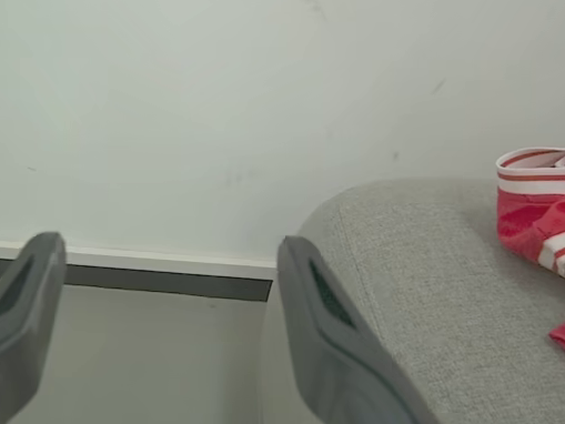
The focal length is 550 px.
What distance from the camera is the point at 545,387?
0.29 m

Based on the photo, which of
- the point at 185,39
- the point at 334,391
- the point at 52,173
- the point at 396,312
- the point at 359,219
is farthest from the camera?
the point at 52,173

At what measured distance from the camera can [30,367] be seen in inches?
3.16

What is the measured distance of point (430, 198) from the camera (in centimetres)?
45.4

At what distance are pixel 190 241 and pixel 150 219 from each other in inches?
2.71

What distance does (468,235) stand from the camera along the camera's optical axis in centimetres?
40.4

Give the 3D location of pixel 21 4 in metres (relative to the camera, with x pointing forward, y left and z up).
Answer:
(0.600, 0.309, 0.248)

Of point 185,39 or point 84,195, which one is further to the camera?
point 84,195

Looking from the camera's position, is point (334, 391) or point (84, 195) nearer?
point (334, 391)

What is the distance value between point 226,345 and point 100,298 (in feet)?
0.69

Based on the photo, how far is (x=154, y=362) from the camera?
713 mm

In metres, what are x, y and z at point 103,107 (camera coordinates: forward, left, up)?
(0.672, 0.231, 0.136)

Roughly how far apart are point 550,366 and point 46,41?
60.5cm

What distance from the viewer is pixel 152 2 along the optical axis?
24.24 inches

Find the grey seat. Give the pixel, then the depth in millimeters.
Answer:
(467,395), 291 millimeters

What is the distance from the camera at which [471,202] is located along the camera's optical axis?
44.3 cm

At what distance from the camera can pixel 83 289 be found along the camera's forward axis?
81.1 cm

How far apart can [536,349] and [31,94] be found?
612mm
